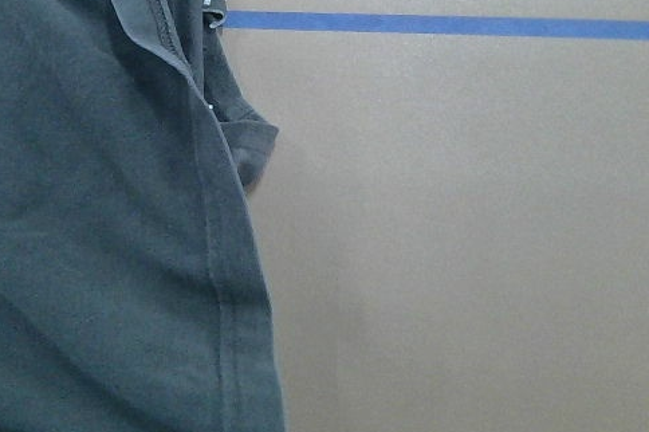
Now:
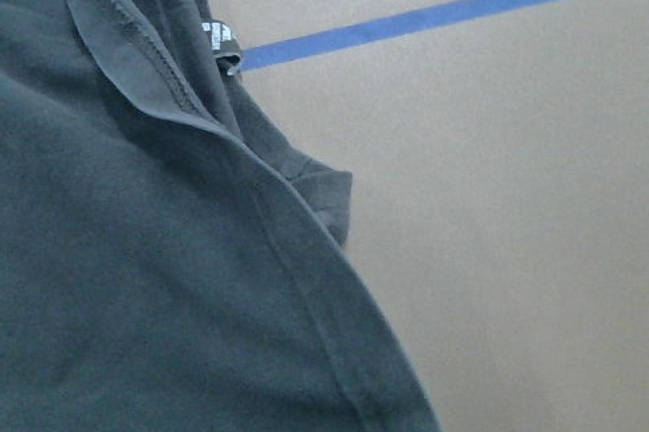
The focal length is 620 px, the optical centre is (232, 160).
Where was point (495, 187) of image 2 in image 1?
[387, 168]
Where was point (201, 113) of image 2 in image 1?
[176, 51]
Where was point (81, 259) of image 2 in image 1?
[55, 136]
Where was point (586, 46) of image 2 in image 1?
[500, 78]
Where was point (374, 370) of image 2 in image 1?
[238, 269]
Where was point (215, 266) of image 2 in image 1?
[150, 167]
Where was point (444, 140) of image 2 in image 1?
[361, 122]
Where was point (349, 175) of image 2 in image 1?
[275, 129]
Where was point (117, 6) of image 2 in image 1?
out of view
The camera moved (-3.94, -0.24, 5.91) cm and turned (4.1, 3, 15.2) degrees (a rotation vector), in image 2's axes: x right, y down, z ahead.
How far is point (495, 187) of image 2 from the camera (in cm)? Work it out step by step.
In image 1: (387, 168)
Lens distortion: small
Without the rotation = (387, 168) rotated by (-4.1, -3, -15.2) degrees = (356, 175)
Shift in x = 356 - 495 = -139 px
Pixels from centre = 356 - 232 = 124 px
Depth = (focal length × move right - pixels from centre × move ahead) / shift = (620 × (-3.94) - 124 × 5.91) / (-139) = (-2442.8 - 732.84) / (-139) = -3175.64 / (-139) = 22.8 cm
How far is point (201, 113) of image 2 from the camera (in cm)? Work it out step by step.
In image 1: (176, 51)
Lens distortion: small
Without the rotation = (176, 51) rotated by (-4.1, -3, -15.2) degrees = (123, 118)
Shift in x = 123 - 201 = -78 px
Pixels from centre = 123 - 232 = -109 px
Depth = (focal length × move right - pixels from centre × move ahead) / shift = (620 × (-3.94) - (-109) × 5.91) / (-78) = (-2442.8 - (-644.19)) / (-78) = -1798.61 / (-78) = 23.1 cm
